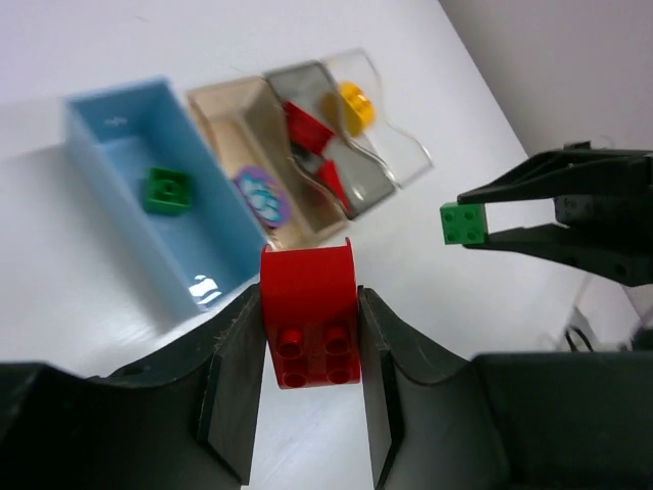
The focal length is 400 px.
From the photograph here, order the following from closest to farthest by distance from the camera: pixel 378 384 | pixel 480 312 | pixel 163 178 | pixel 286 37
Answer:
pixel 378 384, pixel 163 178, pixel 286 37, pixel 480 312

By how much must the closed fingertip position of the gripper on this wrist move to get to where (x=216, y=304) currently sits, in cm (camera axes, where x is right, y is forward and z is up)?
(-9.0, 19.2, -3.2)

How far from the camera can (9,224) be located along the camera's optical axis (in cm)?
28.0

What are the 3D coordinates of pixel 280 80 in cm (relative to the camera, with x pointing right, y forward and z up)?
(-4.9, 38.7, 16.1)

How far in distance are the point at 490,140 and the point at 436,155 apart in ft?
0.560

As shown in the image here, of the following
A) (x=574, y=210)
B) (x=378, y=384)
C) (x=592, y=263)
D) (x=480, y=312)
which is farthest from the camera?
(x=480, y=312)

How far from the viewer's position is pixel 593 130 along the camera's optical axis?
722 mm

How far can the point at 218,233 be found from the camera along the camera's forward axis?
354mm

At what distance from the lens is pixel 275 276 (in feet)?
0.441

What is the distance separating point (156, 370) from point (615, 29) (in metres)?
0.839

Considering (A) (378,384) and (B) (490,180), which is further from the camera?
(B) (490,180)

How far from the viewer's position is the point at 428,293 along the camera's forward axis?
50.1cm

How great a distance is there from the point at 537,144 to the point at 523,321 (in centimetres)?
38.9

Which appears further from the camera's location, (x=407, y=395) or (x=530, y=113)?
(x=530, y=113)

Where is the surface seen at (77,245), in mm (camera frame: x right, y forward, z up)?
(-192, 300, 0)

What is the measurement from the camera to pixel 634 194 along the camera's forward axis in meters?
0.230

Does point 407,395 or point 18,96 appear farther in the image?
point 18,96

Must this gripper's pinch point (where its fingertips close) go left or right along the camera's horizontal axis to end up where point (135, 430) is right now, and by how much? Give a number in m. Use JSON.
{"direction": "left", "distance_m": 0.018}

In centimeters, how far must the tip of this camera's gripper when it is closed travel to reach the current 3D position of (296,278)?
1.8

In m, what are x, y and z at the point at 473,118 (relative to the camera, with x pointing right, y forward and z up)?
(0.249, 0.692, 0.220)

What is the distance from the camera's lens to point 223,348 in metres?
0.088

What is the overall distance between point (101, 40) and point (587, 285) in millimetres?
828

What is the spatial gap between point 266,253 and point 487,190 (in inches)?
8.63

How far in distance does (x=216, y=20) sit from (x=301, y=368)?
0.426m

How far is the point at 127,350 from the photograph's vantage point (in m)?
0.299

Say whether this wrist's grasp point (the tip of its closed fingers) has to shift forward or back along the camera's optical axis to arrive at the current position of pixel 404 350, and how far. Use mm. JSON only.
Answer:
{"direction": "back", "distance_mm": 64}

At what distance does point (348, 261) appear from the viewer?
136 millimetres
